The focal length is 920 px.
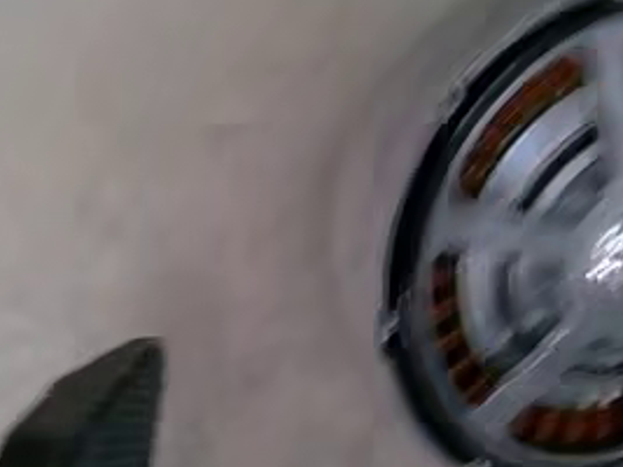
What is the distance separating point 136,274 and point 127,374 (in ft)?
0.220

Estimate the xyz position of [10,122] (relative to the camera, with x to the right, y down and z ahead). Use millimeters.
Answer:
(-47, -17, 146)

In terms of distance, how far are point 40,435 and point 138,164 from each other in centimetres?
8.0

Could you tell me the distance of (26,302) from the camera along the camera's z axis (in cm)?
15.6

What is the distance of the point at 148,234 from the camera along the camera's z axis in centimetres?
15.9

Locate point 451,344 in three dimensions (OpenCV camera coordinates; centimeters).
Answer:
(2.2, 1.7, 14.3)

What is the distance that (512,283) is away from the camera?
0.143m

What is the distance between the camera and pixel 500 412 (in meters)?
0.146

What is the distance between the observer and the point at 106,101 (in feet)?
0.492

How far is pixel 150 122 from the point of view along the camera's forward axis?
153 mm

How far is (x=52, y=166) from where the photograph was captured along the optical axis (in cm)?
15.0

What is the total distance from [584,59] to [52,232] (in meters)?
0.090

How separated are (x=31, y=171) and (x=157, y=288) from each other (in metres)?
0.029

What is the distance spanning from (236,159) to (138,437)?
0.237ft

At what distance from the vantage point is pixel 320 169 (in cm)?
16.3

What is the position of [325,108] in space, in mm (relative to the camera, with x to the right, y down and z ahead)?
(3, -22, 161)

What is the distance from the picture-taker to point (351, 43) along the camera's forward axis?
0.520ft

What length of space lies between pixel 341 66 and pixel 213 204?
0.033 meters
